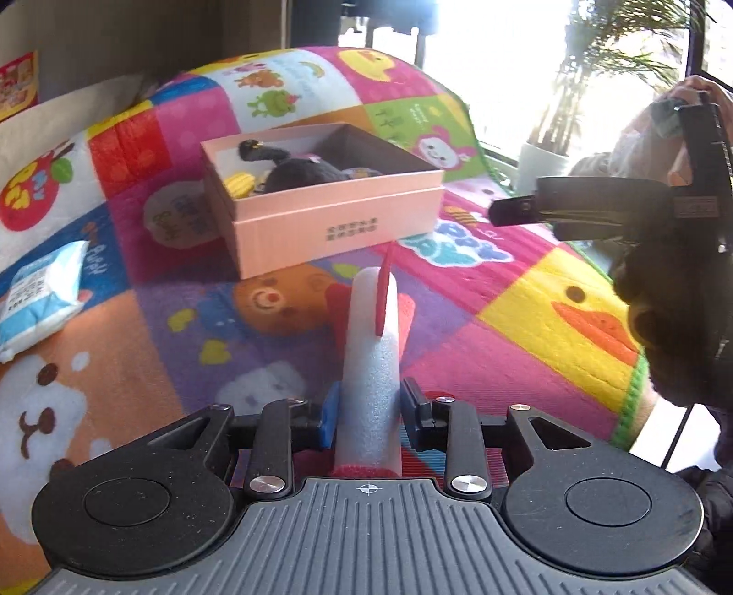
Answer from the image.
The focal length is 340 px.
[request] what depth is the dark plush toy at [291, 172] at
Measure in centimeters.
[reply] Its depth is about 27.1 cm.
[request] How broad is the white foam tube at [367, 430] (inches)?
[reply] Probably around 0.9 in.
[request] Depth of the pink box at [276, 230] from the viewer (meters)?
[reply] I'd say 0.245 m.
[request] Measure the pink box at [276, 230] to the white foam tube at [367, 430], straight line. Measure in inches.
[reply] I'd say 6.9 in.
